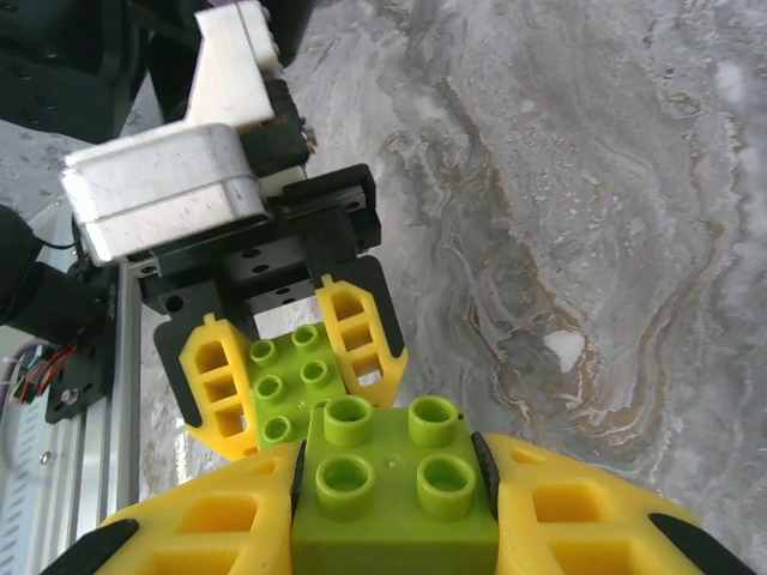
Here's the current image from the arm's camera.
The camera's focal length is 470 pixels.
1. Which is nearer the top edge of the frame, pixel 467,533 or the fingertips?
the fingertips
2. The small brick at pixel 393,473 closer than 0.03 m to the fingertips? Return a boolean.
true
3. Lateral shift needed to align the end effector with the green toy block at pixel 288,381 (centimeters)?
left 3.4 cm
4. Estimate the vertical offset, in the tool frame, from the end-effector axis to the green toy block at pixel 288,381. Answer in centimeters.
down 2.7 cm
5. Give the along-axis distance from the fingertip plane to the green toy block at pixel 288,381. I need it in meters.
approximately 0.064 m
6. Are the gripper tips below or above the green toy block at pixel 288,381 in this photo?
below
